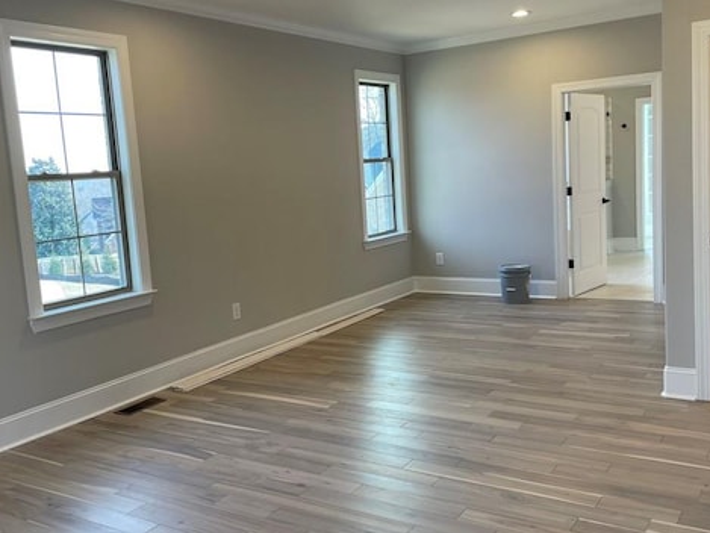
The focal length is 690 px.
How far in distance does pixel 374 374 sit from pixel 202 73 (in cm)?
247

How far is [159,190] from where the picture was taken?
457cm

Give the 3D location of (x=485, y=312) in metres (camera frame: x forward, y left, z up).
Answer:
(6.39, -1.21, -0.43)

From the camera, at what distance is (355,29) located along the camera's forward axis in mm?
6101

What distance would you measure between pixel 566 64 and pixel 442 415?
13.0 feet

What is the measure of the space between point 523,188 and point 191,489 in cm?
472

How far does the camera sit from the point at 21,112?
3763 millimetres

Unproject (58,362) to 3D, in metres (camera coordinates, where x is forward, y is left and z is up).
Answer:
(3.97, 1.73, -0.56)

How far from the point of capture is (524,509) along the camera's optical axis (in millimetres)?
2804

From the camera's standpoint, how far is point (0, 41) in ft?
11.8

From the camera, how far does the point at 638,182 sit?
9686 millimetres

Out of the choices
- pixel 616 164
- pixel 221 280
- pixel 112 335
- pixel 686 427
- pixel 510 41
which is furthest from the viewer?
pixel 616 164

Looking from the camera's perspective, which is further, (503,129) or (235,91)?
(503,129)

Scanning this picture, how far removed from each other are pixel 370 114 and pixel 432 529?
5.03 meters

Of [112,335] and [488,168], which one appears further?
[488,168]

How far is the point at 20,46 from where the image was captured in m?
3.79

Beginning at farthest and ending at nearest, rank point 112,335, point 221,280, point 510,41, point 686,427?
1. point 510,41
2. point 221,280
3. point 112,335
4. point 686,427

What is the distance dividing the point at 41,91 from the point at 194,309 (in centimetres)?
177

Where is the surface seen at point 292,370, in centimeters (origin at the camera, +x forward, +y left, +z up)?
(492, 45, -74)

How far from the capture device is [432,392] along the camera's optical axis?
4.27 m

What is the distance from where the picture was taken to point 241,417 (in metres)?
4.02

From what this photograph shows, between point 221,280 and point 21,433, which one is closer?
point 21,433

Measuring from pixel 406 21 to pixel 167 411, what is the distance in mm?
3773
